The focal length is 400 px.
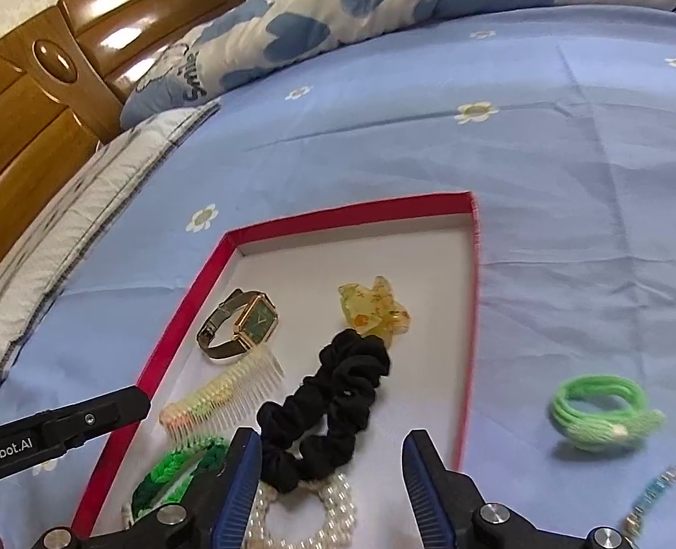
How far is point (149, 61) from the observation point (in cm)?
106.3

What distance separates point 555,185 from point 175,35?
1.381m

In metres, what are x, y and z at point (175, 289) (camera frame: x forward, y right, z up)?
(0.359, -0.155, -0.011)

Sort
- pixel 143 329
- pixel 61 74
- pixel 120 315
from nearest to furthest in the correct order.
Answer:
pixel 143 329 → pixel 120 315 → pixel 61 74

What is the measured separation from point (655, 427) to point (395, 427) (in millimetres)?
125

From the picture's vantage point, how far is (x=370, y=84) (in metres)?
0.528

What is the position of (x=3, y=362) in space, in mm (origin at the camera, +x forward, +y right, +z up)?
(418, -485, -104)

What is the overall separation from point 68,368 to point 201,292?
204 mm

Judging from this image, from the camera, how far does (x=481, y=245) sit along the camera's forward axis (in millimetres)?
251

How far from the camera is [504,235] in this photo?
0.249 m

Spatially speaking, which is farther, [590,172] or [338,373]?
[590,172]

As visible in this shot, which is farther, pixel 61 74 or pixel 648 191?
pixel 61 74

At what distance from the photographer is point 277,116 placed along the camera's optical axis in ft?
1.908

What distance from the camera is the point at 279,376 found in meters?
0.237

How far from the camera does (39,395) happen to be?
34.0 cm

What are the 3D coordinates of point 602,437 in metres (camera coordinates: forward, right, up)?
(0.126, 0.109, -0.061)

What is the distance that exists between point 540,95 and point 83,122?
3.568 feet

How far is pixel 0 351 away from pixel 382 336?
568 mm

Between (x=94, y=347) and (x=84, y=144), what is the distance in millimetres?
833

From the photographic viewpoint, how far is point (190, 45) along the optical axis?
88.5 cm

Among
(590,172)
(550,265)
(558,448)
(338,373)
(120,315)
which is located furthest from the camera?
(120,315)

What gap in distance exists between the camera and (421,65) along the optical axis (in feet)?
1.701

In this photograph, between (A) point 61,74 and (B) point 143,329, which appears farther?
(A) point 61,74
